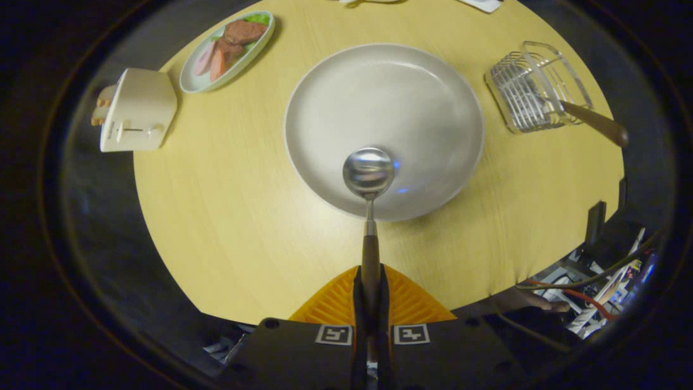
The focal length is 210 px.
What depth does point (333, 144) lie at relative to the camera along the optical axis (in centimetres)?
21.0

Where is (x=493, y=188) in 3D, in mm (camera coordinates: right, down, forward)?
(165, -8, 191)

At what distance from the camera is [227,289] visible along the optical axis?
0.939 ft

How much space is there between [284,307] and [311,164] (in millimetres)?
245

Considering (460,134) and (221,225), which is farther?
(221,225)

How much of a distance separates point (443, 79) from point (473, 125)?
67 millimetres

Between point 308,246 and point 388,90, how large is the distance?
22.4cm

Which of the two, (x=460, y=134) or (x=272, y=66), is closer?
(x=460, y=134)

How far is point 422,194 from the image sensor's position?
194mm

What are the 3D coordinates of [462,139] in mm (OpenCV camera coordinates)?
(116, -65, 179)

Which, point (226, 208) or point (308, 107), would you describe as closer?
point (308, 107)

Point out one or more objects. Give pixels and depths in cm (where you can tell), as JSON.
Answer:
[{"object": "bare plate", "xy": [407, 89], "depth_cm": 18.8}, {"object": "holder", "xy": [537, 86]}]

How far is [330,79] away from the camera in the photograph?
0.196 meters

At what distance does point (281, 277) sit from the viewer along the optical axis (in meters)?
0.254

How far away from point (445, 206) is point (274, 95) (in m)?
0.257

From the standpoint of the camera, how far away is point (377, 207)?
0.204 meters

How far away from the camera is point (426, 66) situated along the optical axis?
0.556ft

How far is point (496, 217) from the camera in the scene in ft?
0.634
